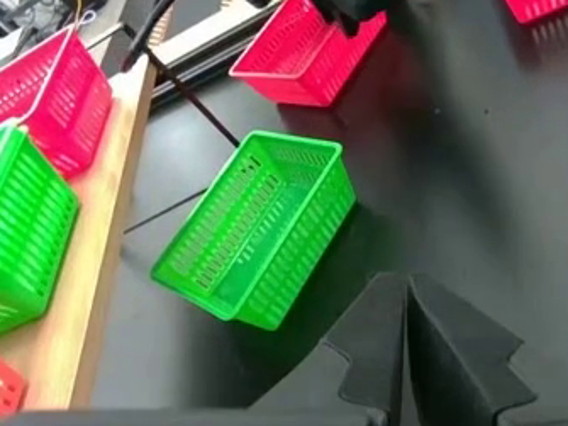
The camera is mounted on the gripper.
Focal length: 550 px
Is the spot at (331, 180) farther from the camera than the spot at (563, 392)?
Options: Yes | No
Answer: Yes
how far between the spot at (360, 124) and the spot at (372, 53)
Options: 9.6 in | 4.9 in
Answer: 4.9 in
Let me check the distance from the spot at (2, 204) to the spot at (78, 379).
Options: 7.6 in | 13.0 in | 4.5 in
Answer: 4.5 in
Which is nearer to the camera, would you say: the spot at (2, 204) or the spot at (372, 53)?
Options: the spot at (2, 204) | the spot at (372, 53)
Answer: the spot at (2, 204)
